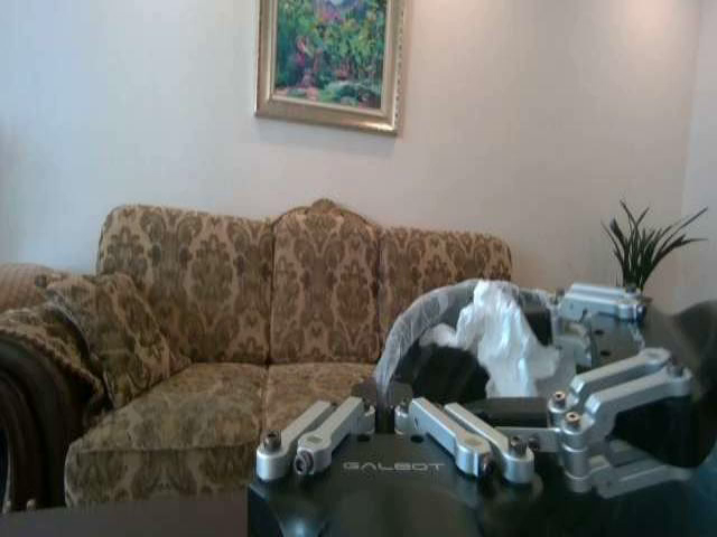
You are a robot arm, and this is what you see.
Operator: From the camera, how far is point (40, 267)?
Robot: Around 161 cm.
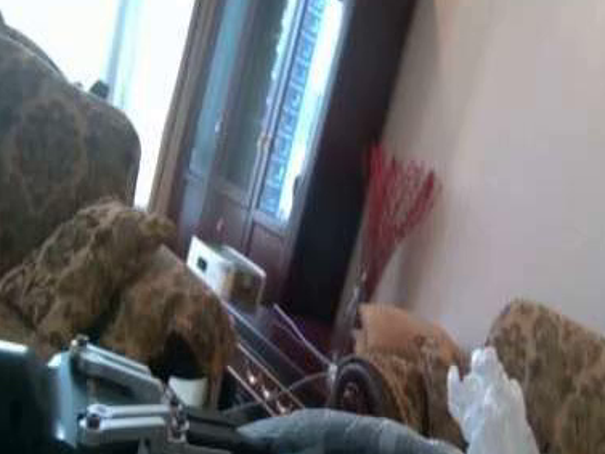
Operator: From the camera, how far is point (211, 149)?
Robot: Around 380 cm.
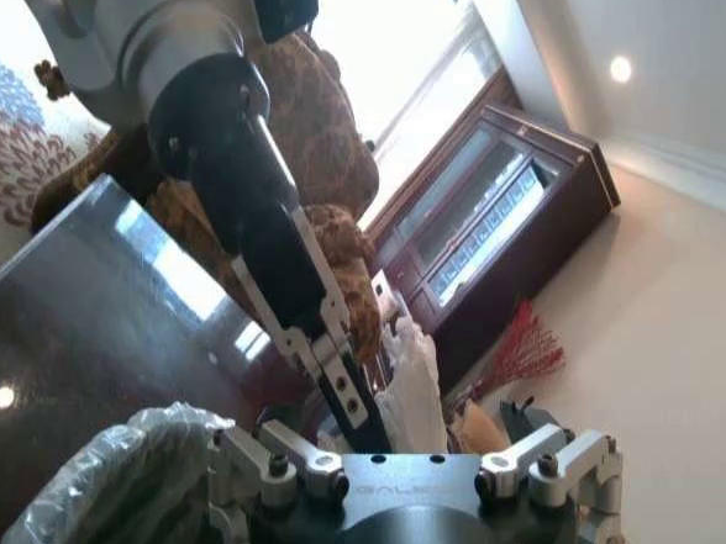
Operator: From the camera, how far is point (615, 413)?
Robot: Around 210 cm.
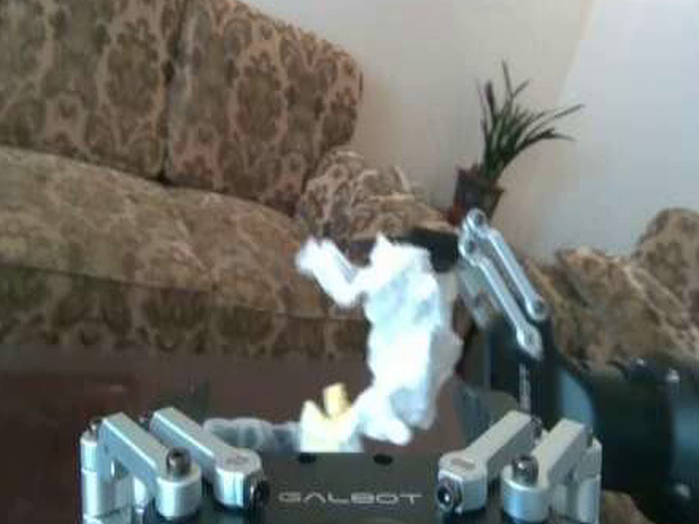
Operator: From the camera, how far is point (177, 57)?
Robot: Around 171 cm.
